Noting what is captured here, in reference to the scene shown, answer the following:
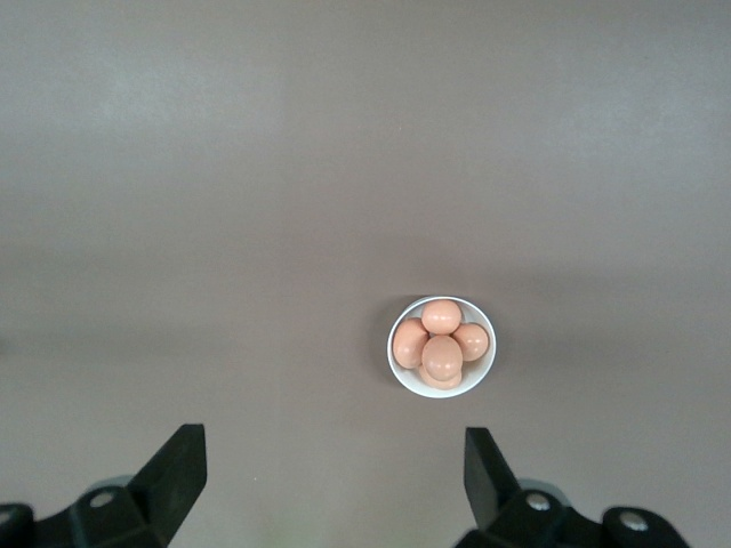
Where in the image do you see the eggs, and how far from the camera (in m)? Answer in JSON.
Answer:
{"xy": [443, 352], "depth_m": 0.451}

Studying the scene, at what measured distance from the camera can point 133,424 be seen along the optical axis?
1.802 feet

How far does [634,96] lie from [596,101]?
0.041 metres

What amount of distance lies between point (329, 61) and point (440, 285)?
27.1cm

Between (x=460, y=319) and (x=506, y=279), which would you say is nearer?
(x=460, y=319)

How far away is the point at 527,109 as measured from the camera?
468mm

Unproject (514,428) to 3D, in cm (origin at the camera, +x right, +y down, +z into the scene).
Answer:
(18.4, 19.3, 55.4)

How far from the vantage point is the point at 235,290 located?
51.2 centimetres

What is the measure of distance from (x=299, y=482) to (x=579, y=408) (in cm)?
36.8

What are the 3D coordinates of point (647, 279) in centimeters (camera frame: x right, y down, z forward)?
(32.6, 0.4, 51.3)

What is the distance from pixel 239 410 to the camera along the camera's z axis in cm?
54.6

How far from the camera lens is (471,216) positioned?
494mm

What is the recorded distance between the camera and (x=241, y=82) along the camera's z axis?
0.460m

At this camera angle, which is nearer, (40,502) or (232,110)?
(232,110)

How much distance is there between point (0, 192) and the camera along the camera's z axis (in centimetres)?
48.3

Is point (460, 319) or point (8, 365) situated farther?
point (8, 365)

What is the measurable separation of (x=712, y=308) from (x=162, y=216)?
2.129 feet

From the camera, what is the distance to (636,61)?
1.505 ft
